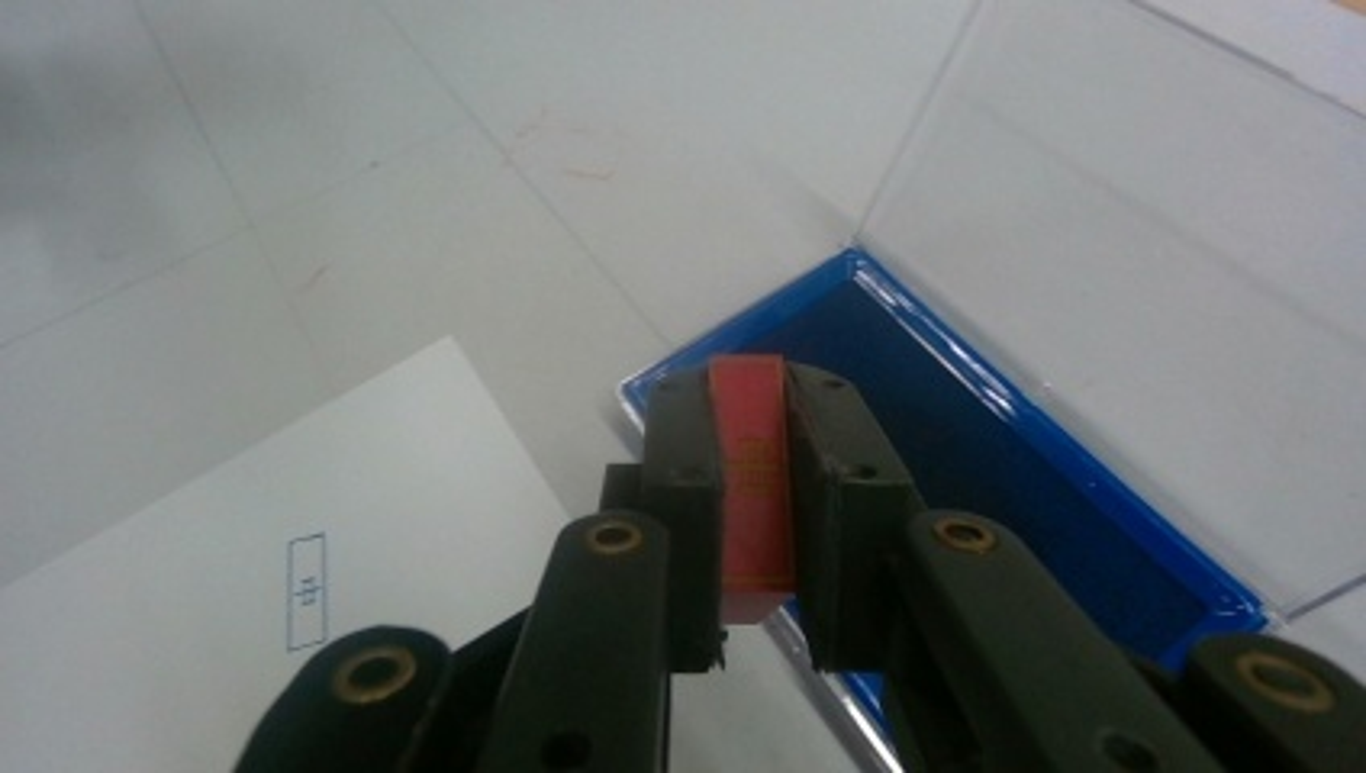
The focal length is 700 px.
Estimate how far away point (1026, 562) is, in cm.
6.7
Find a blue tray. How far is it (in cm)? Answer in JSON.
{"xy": [997, 465], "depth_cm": 17.1}
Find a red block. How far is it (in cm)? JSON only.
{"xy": [745, 400], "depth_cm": 10.4}
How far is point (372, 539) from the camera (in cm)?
18.9
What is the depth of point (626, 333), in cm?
21.8
